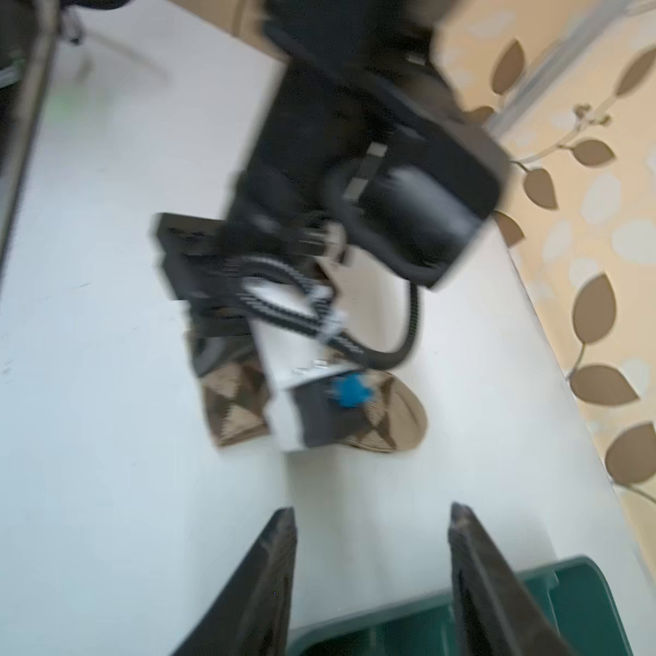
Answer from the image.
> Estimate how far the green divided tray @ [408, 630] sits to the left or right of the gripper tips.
2.9 cm right
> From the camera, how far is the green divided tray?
27.7 cm
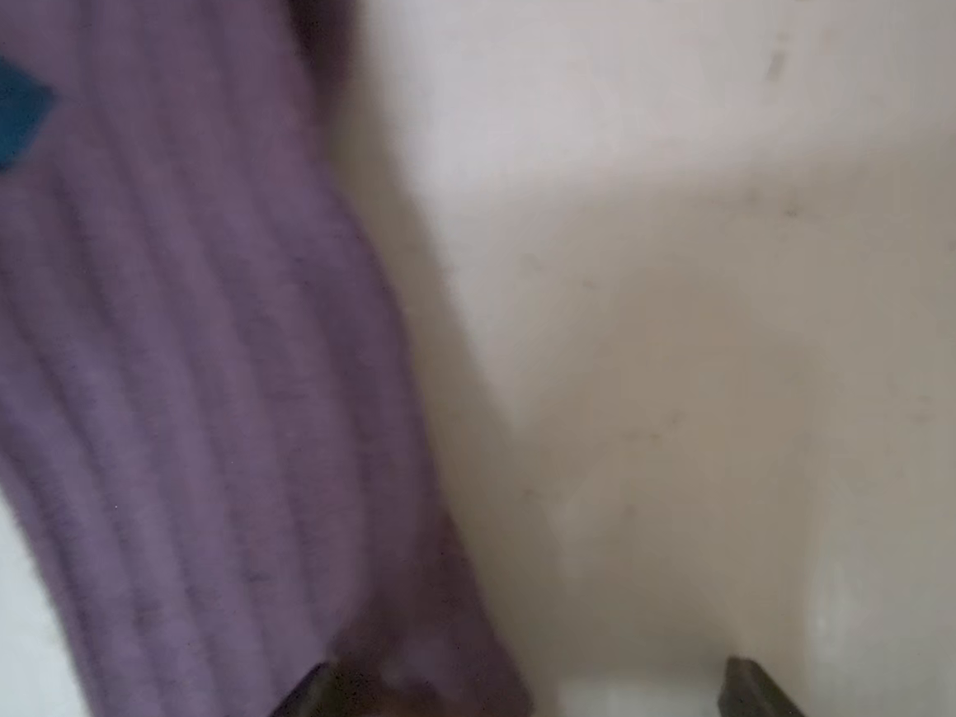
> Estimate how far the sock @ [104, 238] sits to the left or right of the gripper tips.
6.6 cm left
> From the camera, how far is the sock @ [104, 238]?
8.7 cm
